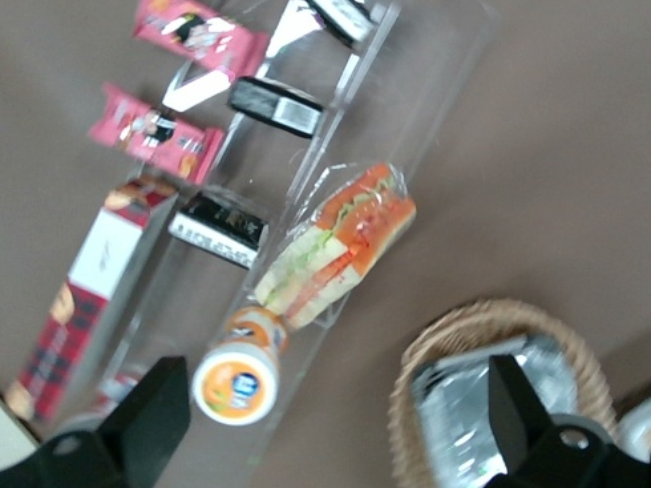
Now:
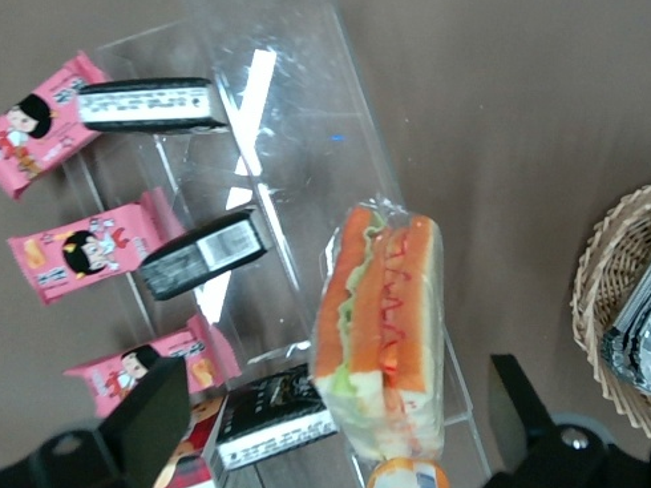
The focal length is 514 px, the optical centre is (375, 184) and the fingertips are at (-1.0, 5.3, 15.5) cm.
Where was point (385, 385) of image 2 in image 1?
[340, 258]
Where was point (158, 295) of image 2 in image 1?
[230, 103]
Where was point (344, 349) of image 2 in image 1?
[336, 224]
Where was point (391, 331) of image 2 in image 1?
[362, 238]
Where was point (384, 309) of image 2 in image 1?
[365, 226]
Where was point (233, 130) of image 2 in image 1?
[355, 57]
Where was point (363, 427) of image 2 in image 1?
[294, 271]
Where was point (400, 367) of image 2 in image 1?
[357, 256]
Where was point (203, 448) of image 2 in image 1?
[154, 208]
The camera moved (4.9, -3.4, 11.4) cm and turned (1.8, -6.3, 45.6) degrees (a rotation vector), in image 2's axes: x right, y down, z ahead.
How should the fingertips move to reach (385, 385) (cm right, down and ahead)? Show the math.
In image 1: (340, 258)
Lens distortion: small
Without the rotation = (340, 258) rotated by (-1.8, 6.3, -45.6) degrees = (461, 255)
Shift in y = 255 − 385 = -130 px
Pixels from centre = 255 − 184 = 71 px
Depth = (focal length × move down − pixels from centre × move ahead) ÷ shift = (514 × (-3.4) − 71 × 11.4) ÷ (-130) = (-1747.6 − 809.4) ÷ (-130) = -2557 ÷ (-130) = 19.7 cm
Right of the camera = (x − centre x) × depth ÷ focal length = (385 − 375) × 19.7 ÷ 514 = 0.4 cm
Down from the camera = (y − centre y) × depth ÷ focal length = (385 − 184) × 19.7 ÷ 514 = 7.7 cm
Offset = (right, down, depth) − fingertips = (0.4, 7.7, 19.7) − (-1.0, 5.3, 15.5) = (1.4, 2.4, 4.2) cm
Between the fingers? no
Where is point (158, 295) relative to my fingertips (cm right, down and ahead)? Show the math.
In image 1: (230, 103)
Lens distortion: small
Without the rotation = (230, 103) rotated by (-1.8, 6.3, -45.6) degrees = (276, 223)
Shift in x = 276 − 158 = 118 px
Pixels from centre = 276 − 375 = -99 px
Depth = (focal length × move right − pixels from centre × move ahead) ÷ shift = (514 × 4.9 − (-99) × 11.4) ÷ 118 = (2518.6 − (-1128.6)) ÷ 118 = 3647.2 ÷ 118 = 30.9 cm
Right of the camera = (x − centre x) × depth ÷ focal length = (158 − 375) × 30.9 ÷ 514 = -13.0 cm
Down from the camera = (y − centre y) × depth ÷ focal length = (295 − 184) × 30.9 ÷ 514 = 6.7 cm
Offset = (right, down, depth) − fingertips = (-13.0, 6.7, 30.9) − (-1.0, 5.3, 15.5) = (-12.0, 1.4, 15.4) cm
Between the fingers? no
